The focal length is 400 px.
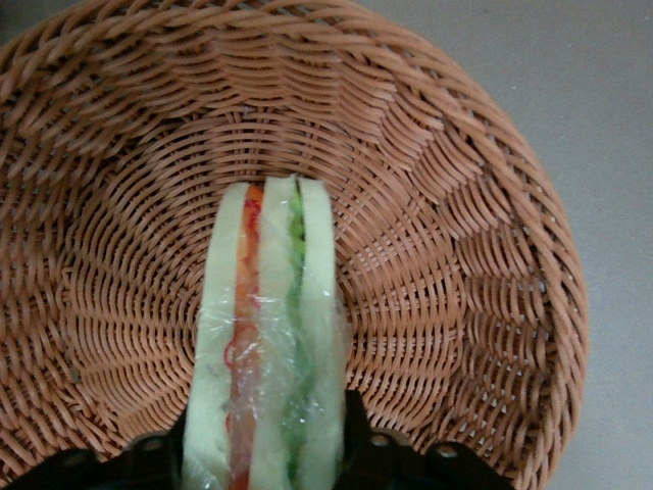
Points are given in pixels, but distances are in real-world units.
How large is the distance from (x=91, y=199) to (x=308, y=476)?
0.540ft

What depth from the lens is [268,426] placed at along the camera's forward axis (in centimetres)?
12.3

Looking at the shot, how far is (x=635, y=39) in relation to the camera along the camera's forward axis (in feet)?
0.585

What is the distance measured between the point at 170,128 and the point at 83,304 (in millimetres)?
103

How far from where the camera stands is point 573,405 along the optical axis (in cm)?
15.9

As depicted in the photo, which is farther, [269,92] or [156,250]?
[156,250]

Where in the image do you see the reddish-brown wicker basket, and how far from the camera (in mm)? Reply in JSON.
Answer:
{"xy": [459, 255], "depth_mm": 184}

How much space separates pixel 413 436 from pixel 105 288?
0.179 m

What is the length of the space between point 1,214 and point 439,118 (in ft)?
0.624

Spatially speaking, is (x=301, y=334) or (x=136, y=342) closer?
(x=301, y=334)

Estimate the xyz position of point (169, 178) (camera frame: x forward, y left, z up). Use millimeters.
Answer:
(194, 79, 36)

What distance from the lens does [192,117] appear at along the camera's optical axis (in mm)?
185

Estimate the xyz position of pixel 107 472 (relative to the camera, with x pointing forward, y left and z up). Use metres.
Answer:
(0.099, 0.056, -0.056)

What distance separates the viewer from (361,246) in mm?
193

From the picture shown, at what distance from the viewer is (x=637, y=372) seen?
0.212 metres

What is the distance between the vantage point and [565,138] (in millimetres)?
189

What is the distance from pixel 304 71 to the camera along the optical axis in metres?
0.156

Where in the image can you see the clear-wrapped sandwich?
(266,327)

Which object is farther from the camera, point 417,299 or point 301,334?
point 417,299
